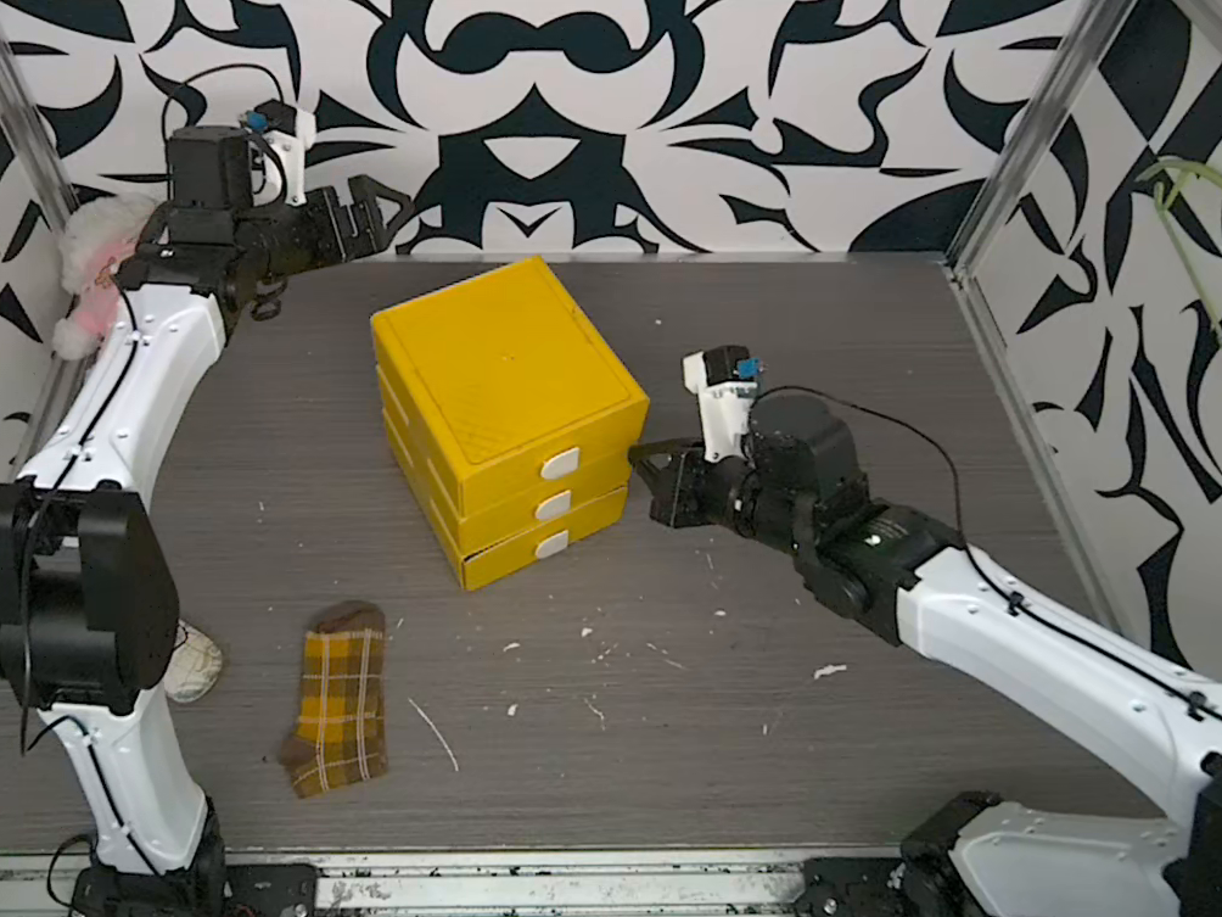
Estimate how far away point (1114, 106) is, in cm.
98.7
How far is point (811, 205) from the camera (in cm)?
121.1
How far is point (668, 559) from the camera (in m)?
0.962
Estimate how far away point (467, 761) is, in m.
0.835
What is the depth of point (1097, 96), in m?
1.019
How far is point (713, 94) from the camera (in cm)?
109.1
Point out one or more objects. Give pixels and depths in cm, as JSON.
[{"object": "yellow plastic drawer cabinet", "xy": [513, 428], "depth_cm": 80.1}, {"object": "green plastic hoop", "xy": [1190, 171], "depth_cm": 84.1}, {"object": "yellow plaid sock", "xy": [341, 739], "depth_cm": 83.2}]
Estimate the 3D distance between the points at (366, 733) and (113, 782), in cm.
29.6
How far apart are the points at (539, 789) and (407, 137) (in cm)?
73.1
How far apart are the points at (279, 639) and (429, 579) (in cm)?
15.8
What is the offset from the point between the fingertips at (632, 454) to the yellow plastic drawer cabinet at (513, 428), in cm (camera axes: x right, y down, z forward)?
-10.8, -2.6, -2.8
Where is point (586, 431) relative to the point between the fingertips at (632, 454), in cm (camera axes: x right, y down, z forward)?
-4.5, -2.3, -3.0
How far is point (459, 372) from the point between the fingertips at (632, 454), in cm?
17.3
